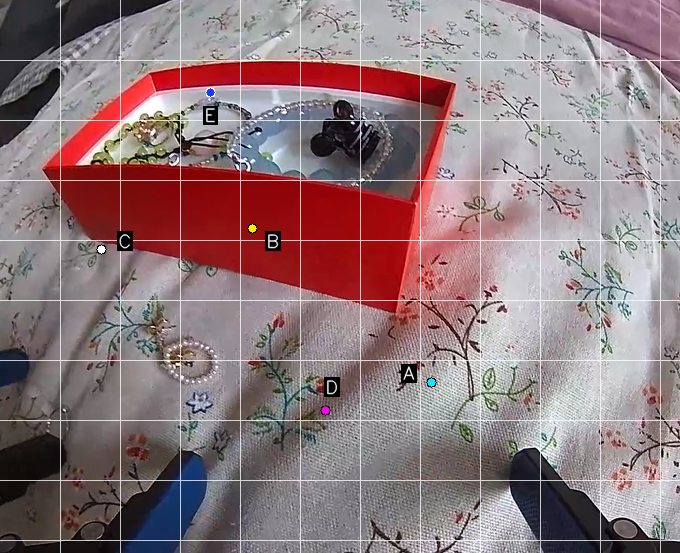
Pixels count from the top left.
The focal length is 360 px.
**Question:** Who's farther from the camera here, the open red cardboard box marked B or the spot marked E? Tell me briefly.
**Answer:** The spot marked E is more distant.

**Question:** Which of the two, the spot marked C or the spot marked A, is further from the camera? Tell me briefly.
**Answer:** Farther: the spot marked C

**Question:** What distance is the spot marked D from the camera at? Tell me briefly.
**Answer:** The depth is 4.6 inches.

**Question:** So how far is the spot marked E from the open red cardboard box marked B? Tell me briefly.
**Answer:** Around 4.4 inches.

